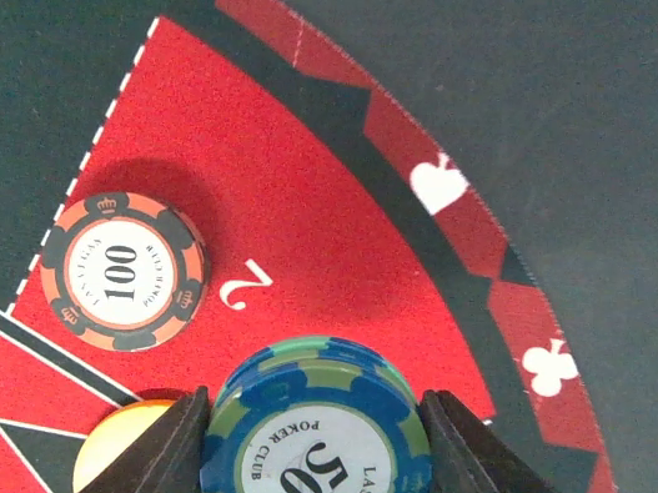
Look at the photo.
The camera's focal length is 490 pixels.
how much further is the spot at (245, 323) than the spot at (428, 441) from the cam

Around 1.7 in, I think.

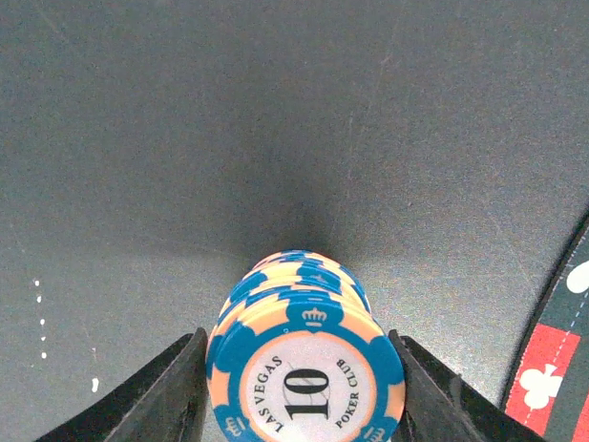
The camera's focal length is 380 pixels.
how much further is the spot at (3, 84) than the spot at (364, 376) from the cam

Around 1.6 in, I think.

